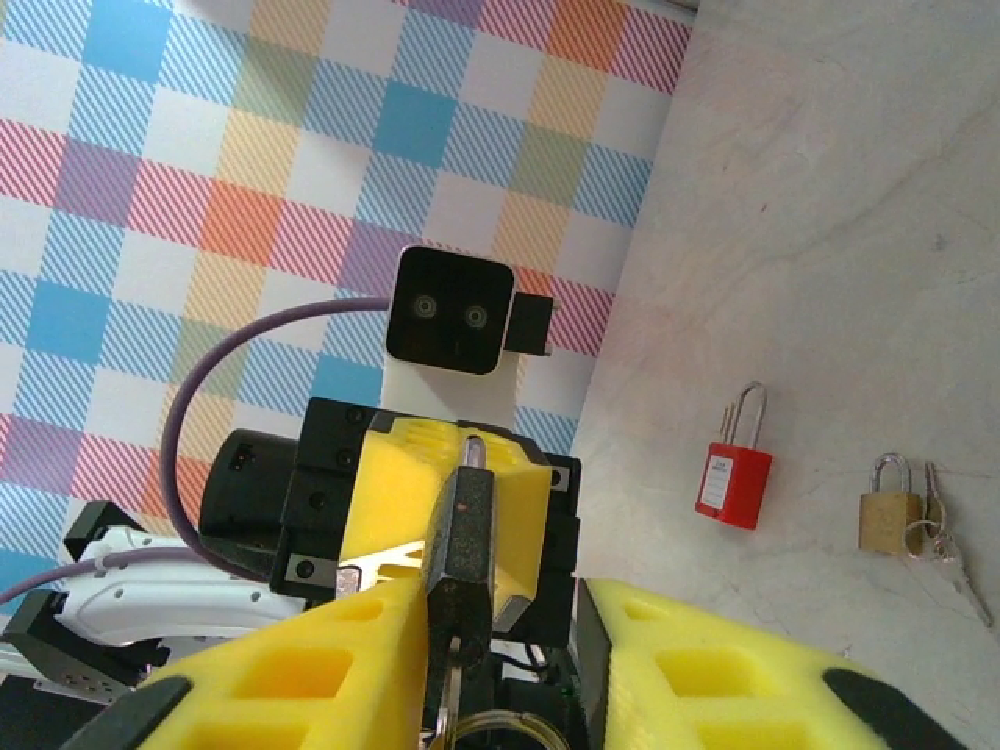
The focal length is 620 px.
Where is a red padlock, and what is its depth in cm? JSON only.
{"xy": [735, 477], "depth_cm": 35.1}
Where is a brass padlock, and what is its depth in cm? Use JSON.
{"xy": [886, 511], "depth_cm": 25.1}
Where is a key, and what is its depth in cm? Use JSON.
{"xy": [949, 555], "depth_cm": 22.8}
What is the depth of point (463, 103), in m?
0.763
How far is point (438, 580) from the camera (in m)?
0.091
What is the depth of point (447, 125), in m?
0.765
